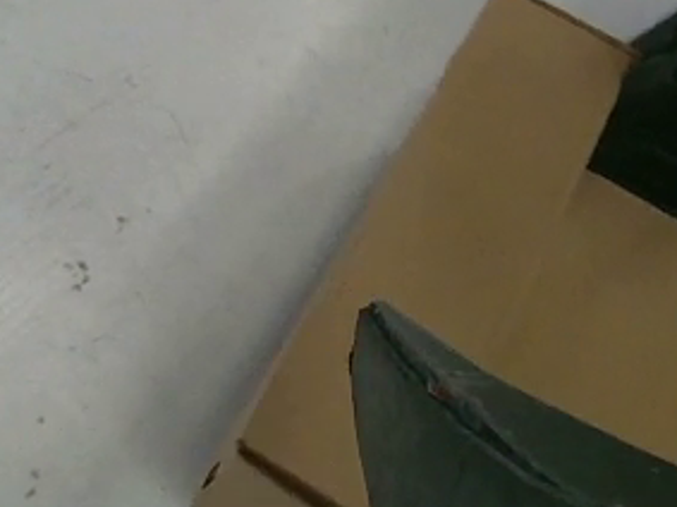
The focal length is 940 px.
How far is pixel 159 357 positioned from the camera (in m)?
0.357

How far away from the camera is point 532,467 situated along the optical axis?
0.086 m

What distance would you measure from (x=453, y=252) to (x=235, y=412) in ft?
0.416

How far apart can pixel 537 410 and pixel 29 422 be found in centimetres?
27.2

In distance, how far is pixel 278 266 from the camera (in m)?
0.379

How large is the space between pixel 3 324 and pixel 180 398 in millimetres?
73

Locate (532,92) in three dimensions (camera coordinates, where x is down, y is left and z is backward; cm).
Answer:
(-4.9, -5.8, -29.8)

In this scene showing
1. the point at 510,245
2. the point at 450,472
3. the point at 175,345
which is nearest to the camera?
the point at 450,472

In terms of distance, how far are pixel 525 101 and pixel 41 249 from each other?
0.595 feet

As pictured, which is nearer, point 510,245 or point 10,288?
point 510,245

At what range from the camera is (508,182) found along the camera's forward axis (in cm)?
28.8

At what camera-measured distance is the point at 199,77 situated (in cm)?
38.0

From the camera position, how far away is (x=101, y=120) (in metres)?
0.363

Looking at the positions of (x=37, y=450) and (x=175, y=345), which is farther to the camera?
(x=175, y=345)

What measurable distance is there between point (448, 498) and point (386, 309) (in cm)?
4.3

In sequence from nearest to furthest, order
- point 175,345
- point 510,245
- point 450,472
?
point 450,472, point 510,245, point 175,345

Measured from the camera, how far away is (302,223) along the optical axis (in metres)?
0.385

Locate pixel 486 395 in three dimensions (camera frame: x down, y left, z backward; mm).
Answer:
(15, -15, -106)

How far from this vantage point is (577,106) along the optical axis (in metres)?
0.299

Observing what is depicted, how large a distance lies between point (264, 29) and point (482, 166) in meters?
0.144

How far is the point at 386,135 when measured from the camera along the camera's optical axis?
40.4 cm

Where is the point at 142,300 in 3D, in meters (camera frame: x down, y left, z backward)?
(0.018, 0.076, -0.358)

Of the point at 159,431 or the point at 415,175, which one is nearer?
the point at 415,175
